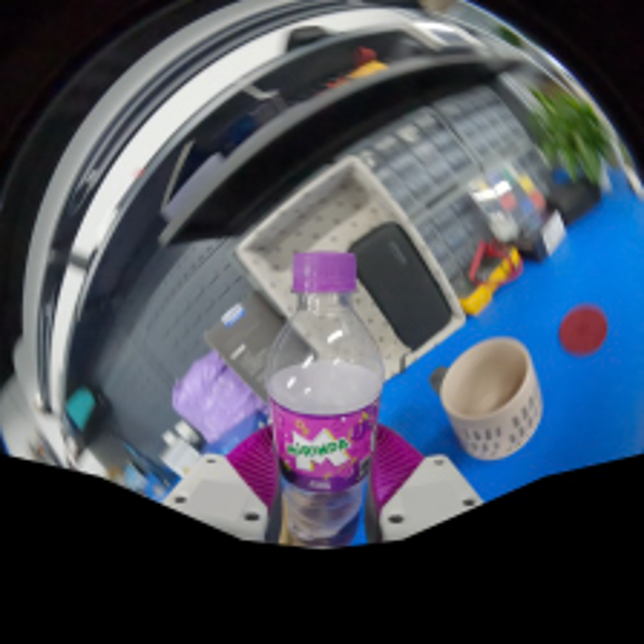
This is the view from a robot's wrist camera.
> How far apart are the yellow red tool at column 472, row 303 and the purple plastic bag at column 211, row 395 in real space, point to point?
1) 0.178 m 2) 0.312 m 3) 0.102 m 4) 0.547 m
4
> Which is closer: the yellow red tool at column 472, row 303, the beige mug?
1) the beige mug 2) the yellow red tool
1
